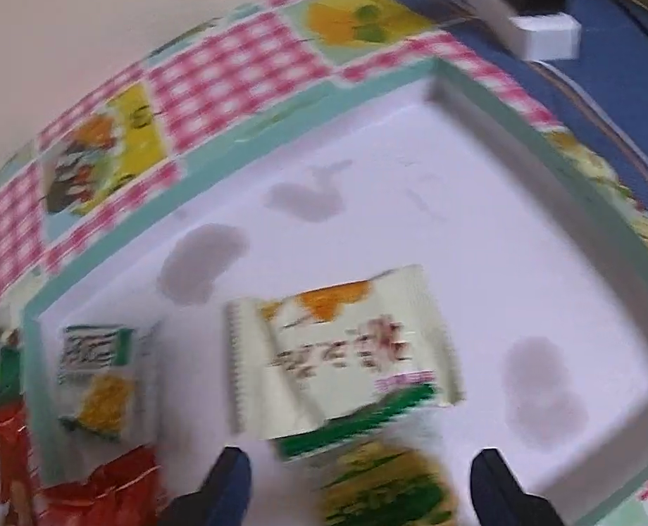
Pick the farther one: the green-and-white cracker packet located at (103, 379) or the white power strip located at (532, 21). the white power strip
Please report the distance between the lens and the crumpled red packet located at (103, 500). Write numbers in words. one hundred thirty-two millimetres
Give the depth of the checked tablecloth located at (236, 55) relative to the camera. Write numbers in words. three hundred seventeen millimetres
What's the z-distance of the cream packet located at (341, 351) from the camera? Write numbers in words. one hundred sixty-one millimetres
Along the viewing direction, how far away is the green-topped biscuit packet located at (384, 500)? Write numbers in words. one hundred thirty millimetres
Is the point at (352, 246) out past 300 millimetres from the camera? Reply YES or NO. NO
From this vantage point, how far off is the point at (606, 515)? Write numbers in words. one hundred two millimetres
